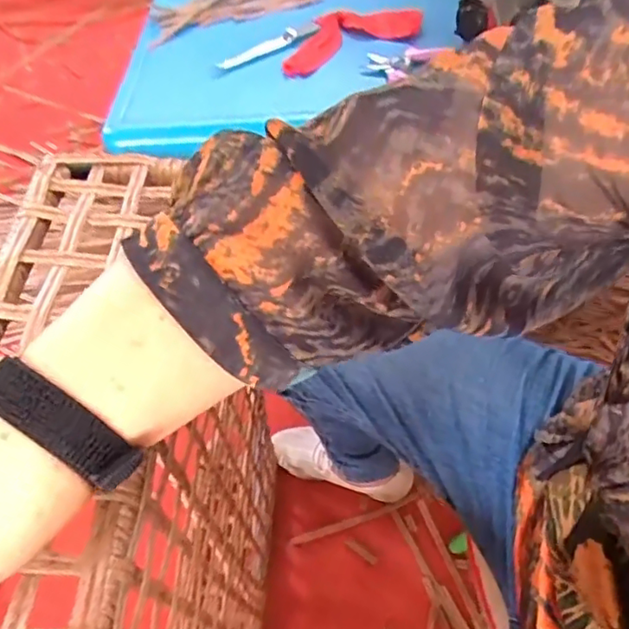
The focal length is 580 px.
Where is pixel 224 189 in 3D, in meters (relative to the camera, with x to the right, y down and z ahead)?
(-0.036, -0.050, 0.242)

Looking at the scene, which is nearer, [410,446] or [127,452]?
[127,452]

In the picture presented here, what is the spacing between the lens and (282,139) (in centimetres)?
24.0

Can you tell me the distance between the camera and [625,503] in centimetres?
23.9

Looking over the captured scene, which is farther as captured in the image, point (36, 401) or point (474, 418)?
point (474, 418)

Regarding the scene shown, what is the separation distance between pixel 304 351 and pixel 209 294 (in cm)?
5.3

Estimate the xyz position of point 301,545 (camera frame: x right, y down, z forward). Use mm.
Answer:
(-20, 376, 920)

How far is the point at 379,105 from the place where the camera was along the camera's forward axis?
0.237m

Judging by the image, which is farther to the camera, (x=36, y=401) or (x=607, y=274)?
(x=607, y=274)

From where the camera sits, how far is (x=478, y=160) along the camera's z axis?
209mm

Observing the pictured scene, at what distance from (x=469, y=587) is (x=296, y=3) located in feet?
3.032

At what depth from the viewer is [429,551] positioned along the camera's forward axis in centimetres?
88.3

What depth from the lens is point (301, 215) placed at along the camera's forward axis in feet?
0.763

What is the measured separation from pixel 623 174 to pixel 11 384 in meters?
0.235

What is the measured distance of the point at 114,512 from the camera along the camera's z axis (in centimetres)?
30.9

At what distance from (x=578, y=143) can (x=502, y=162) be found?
0.084 feet

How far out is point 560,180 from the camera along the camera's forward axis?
0.656 ft

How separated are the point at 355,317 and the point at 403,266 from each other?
49mm

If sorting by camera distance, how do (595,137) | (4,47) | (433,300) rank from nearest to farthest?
(595,137) < (433,300) < (4,47)

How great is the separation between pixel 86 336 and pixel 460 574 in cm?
80.3

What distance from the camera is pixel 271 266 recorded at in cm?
23.1

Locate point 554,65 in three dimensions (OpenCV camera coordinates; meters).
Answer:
(0.081, -0.083, 0.194)

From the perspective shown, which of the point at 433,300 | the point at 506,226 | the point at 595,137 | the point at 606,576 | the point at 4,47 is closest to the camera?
the point at 595,137
